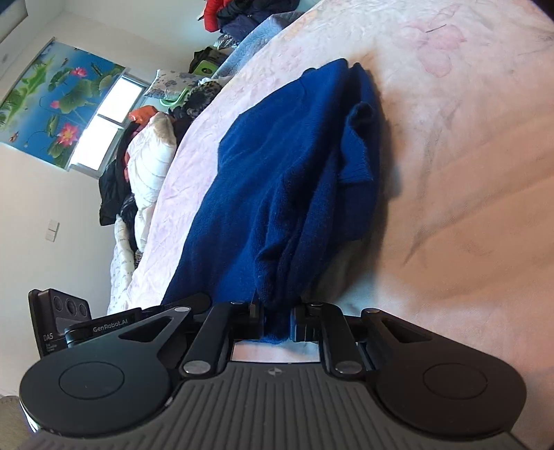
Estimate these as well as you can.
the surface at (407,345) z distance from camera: 2.5 in.
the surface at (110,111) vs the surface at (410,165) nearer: The surface at (410,165).
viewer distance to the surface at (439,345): 2.4 in.
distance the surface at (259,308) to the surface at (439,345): 2.7 in.
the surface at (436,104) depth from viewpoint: 5.1 in.
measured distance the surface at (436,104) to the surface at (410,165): 2.0 in.
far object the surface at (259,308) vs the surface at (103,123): The surface at (103,123).
